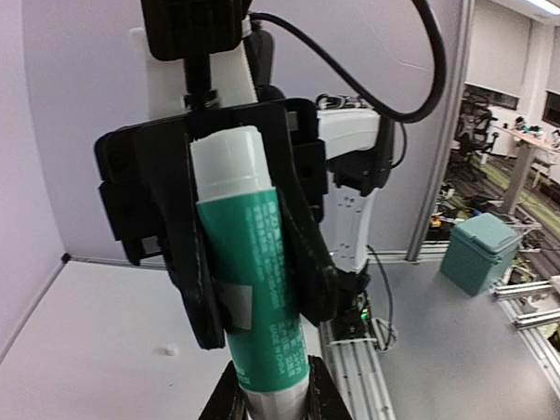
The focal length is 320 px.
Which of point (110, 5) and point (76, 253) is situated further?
point (76, 253)

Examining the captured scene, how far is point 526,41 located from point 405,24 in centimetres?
512.5

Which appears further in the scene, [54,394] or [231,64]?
[54,394]

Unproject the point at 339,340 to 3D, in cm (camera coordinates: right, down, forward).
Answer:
(12.6, 27.6, 62.5)

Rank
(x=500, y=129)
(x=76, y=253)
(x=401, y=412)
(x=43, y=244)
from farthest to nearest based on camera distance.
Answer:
1. (x=500, y=129)
2. (x=76, y=253)
3. (x=43, y=244)
4. (x=401, y=412)

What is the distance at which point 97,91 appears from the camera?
23.99 inches

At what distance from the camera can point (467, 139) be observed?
3.62 metres

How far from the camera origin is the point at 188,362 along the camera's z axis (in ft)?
1.84

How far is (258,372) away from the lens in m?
0.07

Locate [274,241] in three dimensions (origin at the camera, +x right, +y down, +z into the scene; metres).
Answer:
(-0.001, 0.007, 0.071)

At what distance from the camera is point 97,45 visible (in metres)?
0.56

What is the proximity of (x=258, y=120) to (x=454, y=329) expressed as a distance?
2.470ft

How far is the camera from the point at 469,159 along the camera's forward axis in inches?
149.65

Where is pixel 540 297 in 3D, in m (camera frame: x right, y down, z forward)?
(0.812, 0.272, 0.725)

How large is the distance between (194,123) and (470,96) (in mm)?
4923

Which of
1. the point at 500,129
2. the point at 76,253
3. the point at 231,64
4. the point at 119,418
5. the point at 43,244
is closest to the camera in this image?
the point at 231,64

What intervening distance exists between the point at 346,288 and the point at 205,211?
23.07 inches

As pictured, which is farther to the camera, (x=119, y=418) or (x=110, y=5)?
(x=110, y=5)

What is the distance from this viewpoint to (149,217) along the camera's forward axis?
0.13 meters

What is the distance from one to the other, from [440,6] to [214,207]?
0.77 metres

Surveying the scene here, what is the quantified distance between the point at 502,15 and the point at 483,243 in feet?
15.85

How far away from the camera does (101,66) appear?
0.58 m

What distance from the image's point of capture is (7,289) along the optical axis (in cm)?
53.7
